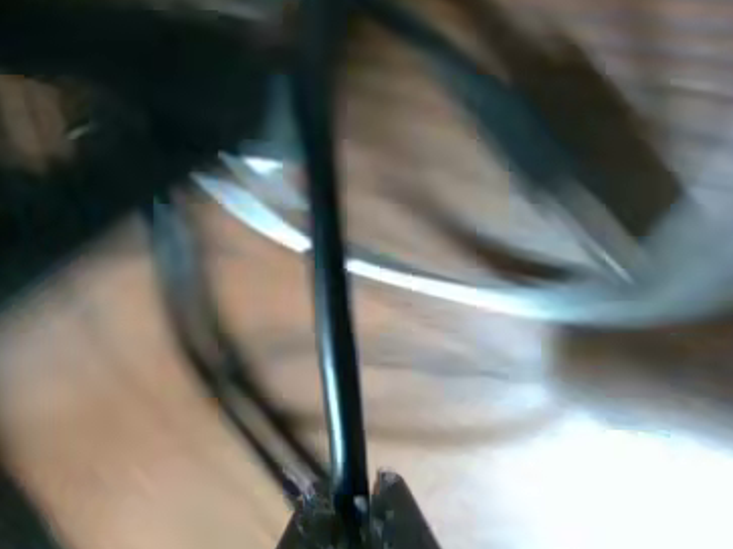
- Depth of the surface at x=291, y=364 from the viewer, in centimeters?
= 16.1
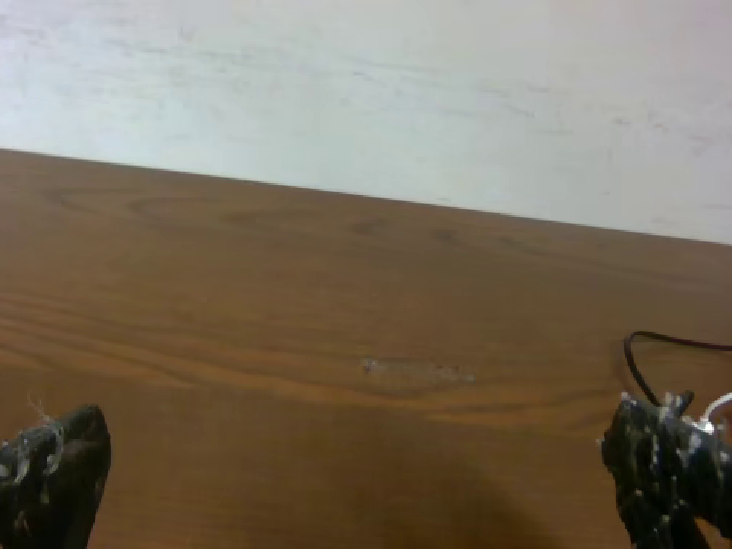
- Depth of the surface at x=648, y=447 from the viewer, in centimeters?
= 8.4
